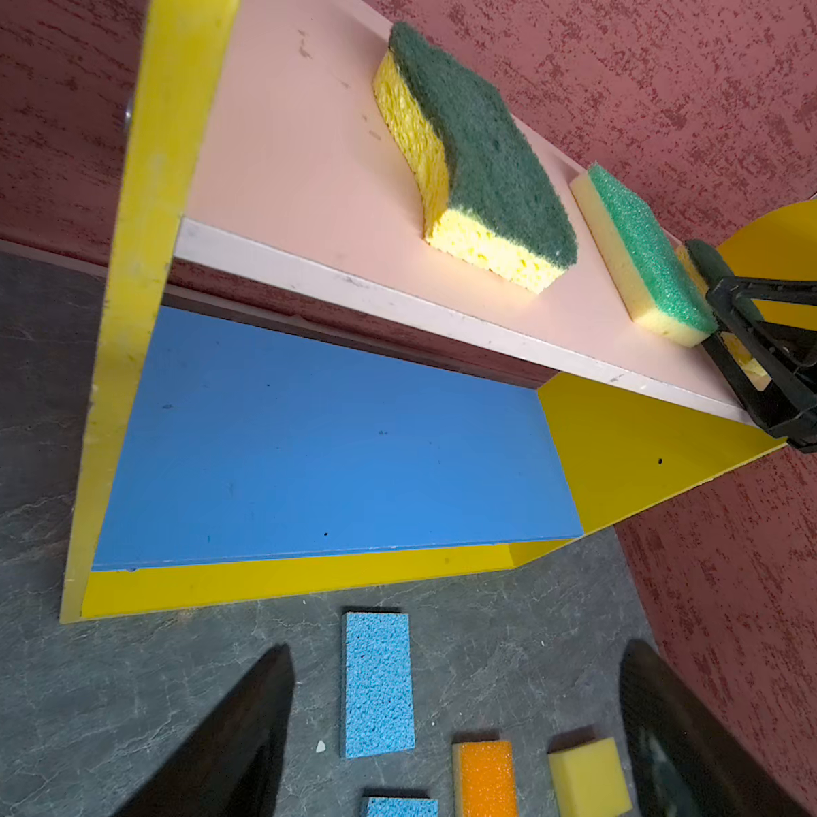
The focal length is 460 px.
Before approaching the blue sponge at (377,722), how far must I move horizontally and vertically to be lined up? No need to be exact.
left by 3 inches and down by 15 inches
Before approaching the green sponge at (668,308), how far must I move horizontally and vertically to be lined up? No need to be exact.
right by 5 inches and up by 1 inch
Give the along-axis distance from the fingertip plane to the blue sponge at (377,722). No need to be exact.
8 inches
how far forward along the tool axis is the green sponge at (668,308) relative to the finger tips
No need to be exact.
8 inches
